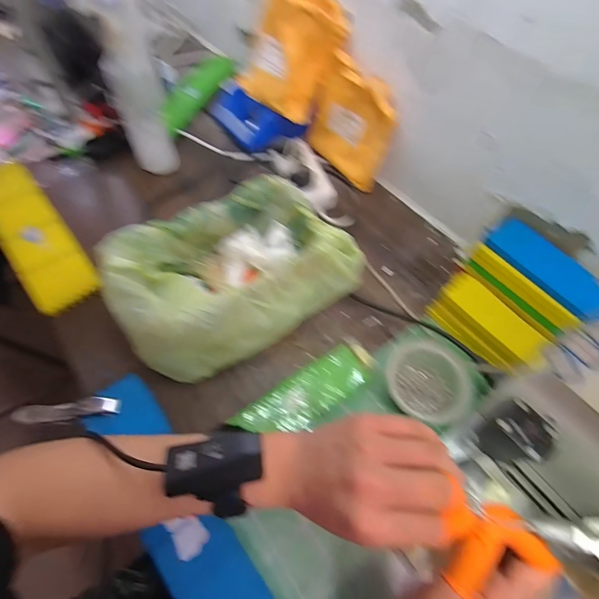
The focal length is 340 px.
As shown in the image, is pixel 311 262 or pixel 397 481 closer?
pixel 397 481

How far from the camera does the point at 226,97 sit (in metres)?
0.703

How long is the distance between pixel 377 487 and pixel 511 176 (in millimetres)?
481

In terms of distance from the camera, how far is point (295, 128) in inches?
25.35

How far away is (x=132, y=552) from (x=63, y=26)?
87.6 centimetres

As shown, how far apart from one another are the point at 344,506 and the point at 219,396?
0.233m

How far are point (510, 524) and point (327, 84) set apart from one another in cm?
64.9

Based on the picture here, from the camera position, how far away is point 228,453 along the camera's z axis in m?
0.240

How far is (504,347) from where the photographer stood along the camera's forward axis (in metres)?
0.416

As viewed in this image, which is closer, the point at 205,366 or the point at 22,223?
the point at 205,366

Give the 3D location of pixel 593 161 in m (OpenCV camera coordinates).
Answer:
(0.364, -0.171, 0.424)

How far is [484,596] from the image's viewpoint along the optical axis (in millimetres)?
228

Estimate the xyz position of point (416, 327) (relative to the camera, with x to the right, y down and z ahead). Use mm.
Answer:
(164, 39, 479)

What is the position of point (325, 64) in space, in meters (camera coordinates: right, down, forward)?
(0.044, -0.395, 0.577)

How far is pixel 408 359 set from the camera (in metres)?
0.437

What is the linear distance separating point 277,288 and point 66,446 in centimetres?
25.0

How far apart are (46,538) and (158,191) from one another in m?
0.557

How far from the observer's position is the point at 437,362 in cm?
42.3

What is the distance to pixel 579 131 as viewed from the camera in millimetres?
436

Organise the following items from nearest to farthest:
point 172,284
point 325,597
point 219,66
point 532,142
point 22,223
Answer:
point 325,597
point 172,284
point 532,142
point 22,223
point 219,66

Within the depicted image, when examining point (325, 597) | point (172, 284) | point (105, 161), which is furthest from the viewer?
point (105, 161)

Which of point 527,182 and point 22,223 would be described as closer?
point 527,182

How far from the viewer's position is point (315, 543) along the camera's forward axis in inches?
13.87
